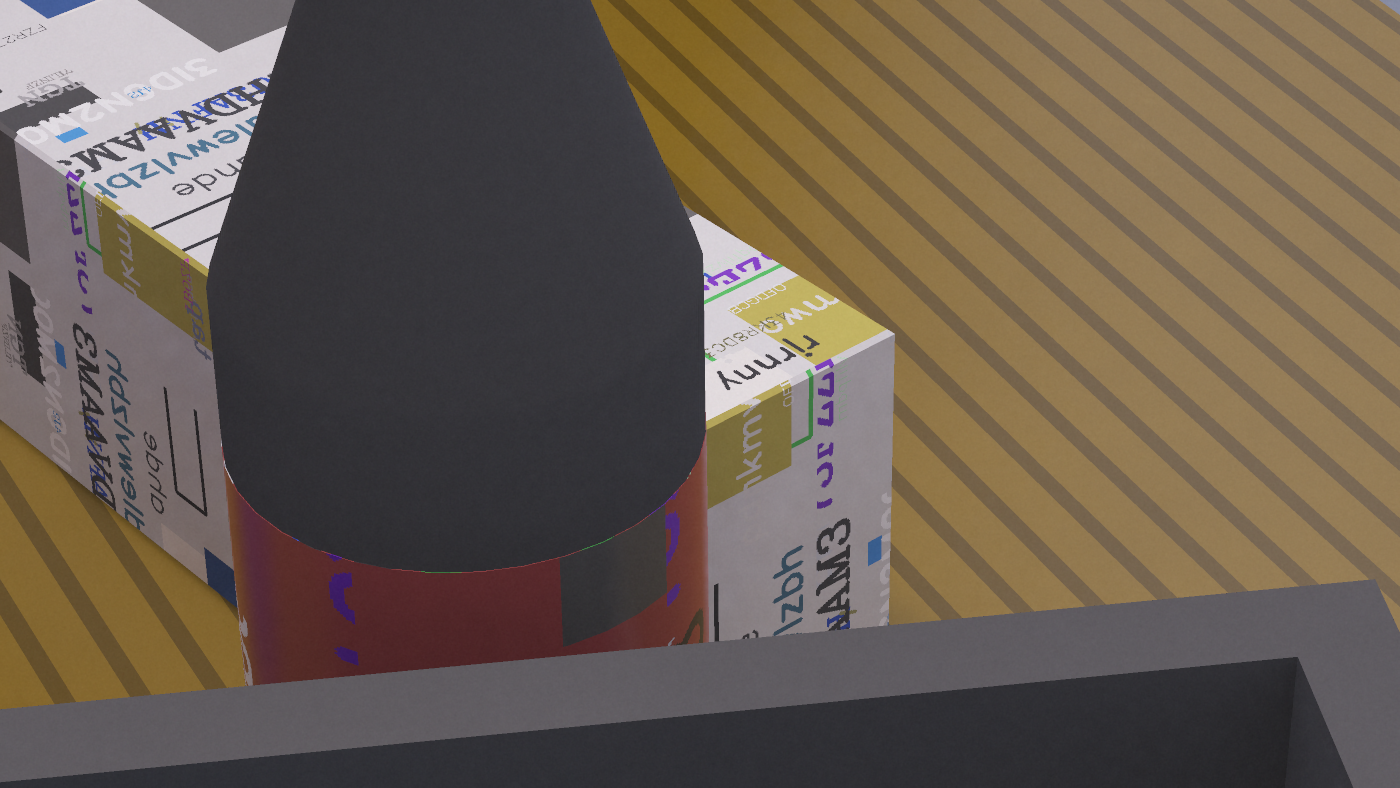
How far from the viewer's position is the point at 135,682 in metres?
0.619

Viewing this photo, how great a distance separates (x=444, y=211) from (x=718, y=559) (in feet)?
0.500

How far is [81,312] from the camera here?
63.6cm

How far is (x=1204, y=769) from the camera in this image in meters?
0.433

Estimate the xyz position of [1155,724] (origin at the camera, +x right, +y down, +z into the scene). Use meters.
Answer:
(0.051, 0.037, 0.428)

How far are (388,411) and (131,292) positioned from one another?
0.614 feet

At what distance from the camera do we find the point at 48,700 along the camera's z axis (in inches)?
24.24

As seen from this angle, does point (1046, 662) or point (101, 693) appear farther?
point (101, 693)

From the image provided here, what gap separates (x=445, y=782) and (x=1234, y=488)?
0.884 ft

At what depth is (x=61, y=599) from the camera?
637 millimetres

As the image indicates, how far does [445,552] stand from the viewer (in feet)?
1.480

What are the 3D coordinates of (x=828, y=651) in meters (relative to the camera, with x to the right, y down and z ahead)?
(0.014, 0.029, 0.427)

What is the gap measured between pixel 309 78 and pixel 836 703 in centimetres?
9.3

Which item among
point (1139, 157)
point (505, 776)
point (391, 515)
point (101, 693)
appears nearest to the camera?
point (505, 776)

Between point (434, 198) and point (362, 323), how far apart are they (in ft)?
0.057

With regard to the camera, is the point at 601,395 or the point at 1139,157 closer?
the point at 601,395

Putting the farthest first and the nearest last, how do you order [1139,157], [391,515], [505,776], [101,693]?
[1139,157], [101,693], [391,515], [505,776]

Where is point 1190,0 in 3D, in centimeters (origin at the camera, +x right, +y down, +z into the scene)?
(10.2, -8.2, 80.0)

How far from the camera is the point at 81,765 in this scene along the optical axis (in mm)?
413

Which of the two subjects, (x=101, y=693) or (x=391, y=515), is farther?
(x=101, y=693)

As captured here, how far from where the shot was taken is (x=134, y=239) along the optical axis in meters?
0.610

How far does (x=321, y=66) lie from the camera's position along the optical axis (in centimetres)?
43.5

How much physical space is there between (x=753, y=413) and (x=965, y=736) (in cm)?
14.7
